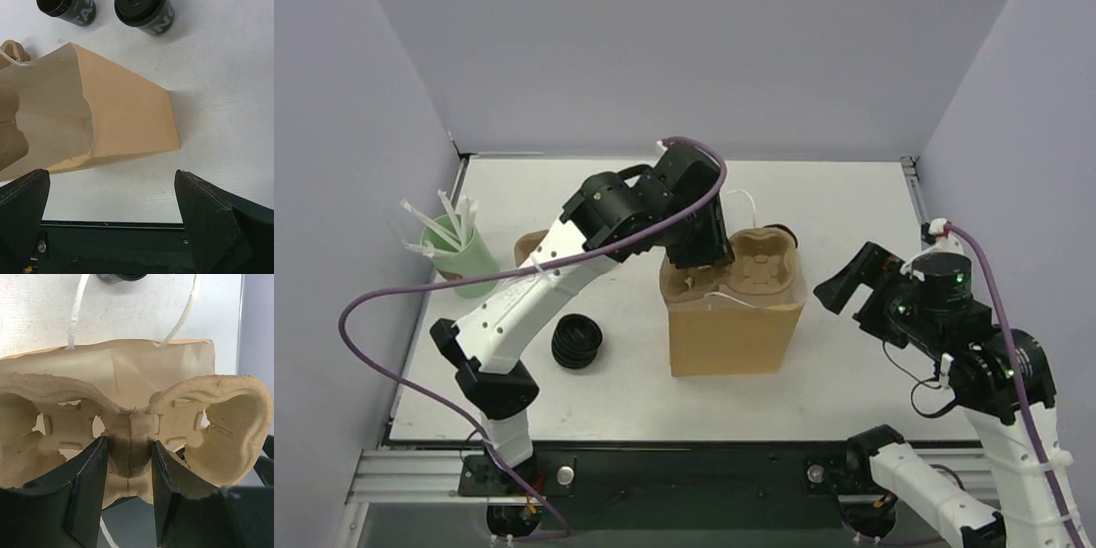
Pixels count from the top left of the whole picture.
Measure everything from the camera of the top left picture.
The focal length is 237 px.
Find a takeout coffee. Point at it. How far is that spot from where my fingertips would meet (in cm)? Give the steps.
Where the fingertips would meet: pixel (107, 159), depth ≈ 14.9 cm
Takeout coffee: pixel (144, 8), depth ≈ 35.0 cm
Ahead = object depth - fingertip depth = 35.0 - 14.9 = 20.1 cm
Right of the fingertips ≈ 5.2 cm
Down from the fingertips ≈ -20.1 cm
Distance = √(ahead² + right² + down²) = √(20.1² + 5.2² + (-20.1)²) = 28.9 cm
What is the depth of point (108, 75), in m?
0.278
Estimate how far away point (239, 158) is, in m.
0.375
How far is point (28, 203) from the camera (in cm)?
10.6
